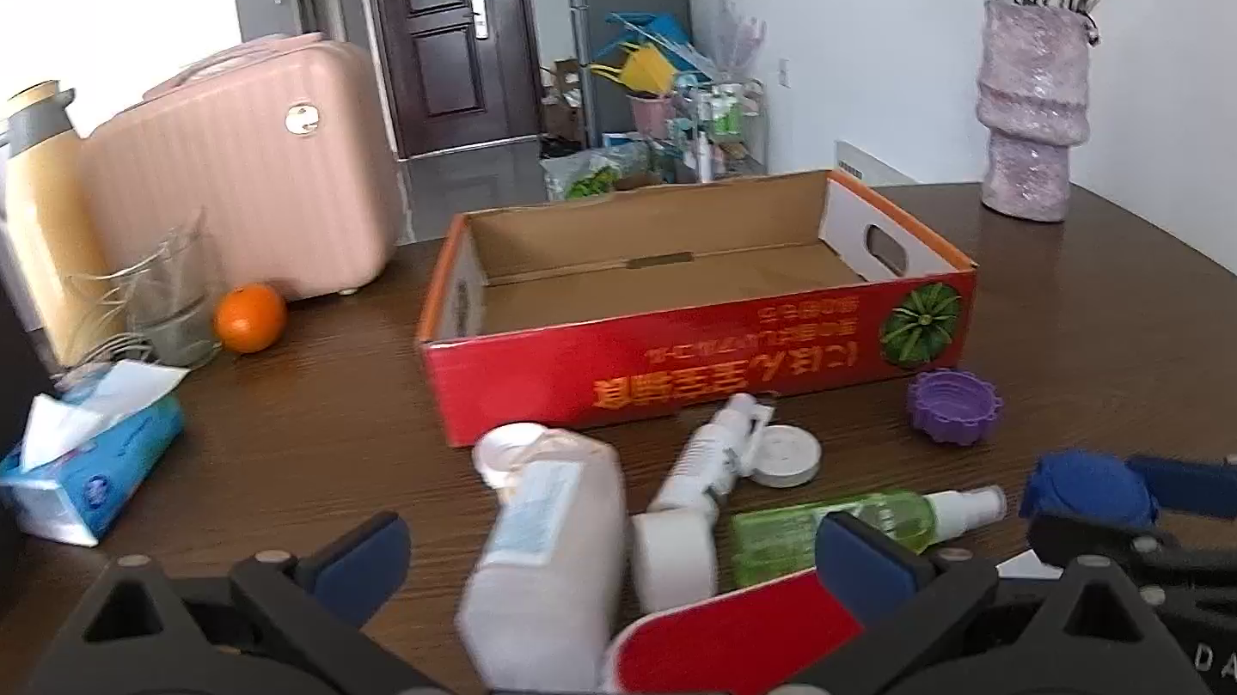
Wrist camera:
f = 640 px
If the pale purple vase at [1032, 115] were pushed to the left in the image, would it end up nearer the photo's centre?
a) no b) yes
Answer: b) yes
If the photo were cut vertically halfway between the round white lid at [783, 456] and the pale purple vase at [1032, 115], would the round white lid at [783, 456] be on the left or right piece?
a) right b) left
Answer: b) left
